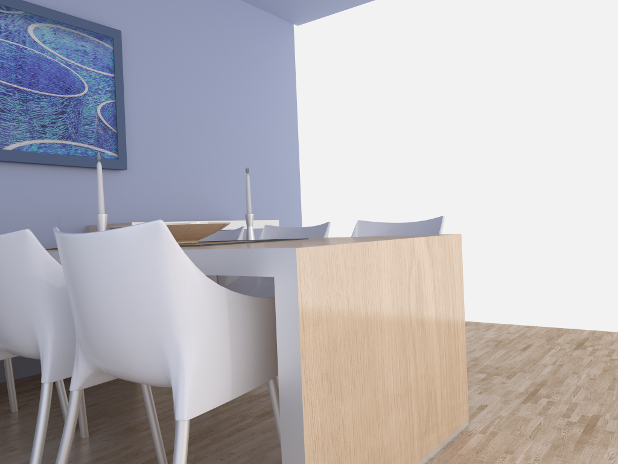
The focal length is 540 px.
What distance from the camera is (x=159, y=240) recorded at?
112 cm

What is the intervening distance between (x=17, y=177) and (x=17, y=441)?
1.55 metres

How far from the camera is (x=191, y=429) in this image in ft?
6.82

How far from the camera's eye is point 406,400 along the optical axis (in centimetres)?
161

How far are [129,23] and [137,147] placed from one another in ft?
2.71

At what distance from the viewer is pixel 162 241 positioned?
112 cm

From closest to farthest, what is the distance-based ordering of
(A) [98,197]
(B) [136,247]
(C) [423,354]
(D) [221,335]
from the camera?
(B) [136,247] → (D) [221,335] → (C) [423,354] → (A) [98,197]

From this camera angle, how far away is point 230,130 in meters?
4.33

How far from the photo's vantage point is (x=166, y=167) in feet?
12.5

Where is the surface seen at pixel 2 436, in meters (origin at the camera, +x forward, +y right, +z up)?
(2.09, -1.20, -0.80)

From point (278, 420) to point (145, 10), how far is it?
3.25 meters

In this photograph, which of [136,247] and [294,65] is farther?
[294,65]

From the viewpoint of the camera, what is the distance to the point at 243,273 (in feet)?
4.29

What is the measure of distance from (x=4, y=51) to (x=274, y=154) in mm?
2330

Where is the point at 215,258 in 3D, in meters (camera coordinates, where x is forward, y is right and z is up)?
(1.37, -0.24, -0.07)

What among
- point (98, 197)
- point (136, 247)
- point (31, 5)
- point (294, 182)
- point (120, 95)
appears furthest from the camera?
point (294, 182)

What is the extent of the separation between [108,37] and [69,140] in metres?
0.74

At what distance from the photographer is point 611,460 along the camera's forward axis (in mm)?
1667

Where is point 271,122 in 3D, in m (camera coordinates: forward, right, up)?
(4.75, -0.33, 0.97)

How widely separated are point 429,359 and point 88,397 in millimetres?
1704

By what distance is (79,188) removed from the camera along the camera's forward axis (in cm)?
329

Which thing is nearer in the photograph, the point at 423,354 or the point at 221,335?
the point at 221,335

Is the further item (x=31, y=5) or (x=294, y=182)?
(x=294, y=182)
